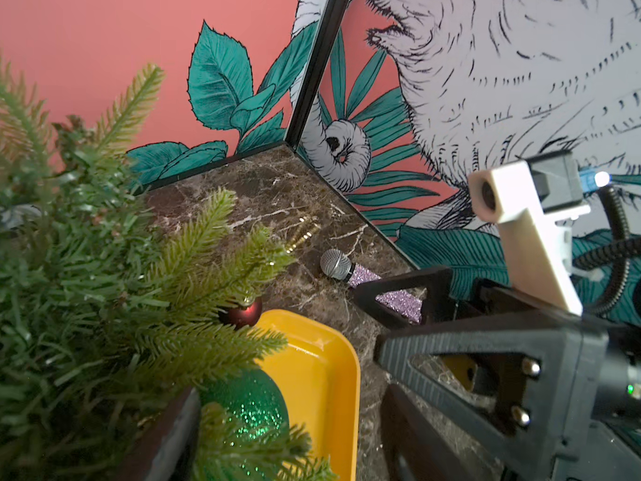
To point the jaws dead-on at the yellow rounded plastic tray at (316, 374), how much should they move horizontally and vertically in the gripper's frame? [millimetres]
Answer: It's 42 millimetres right and 316 millimetres down.
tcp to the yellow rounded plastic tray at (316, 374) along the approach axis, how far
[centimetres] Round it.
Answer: 26 centimetres along the approach axis.
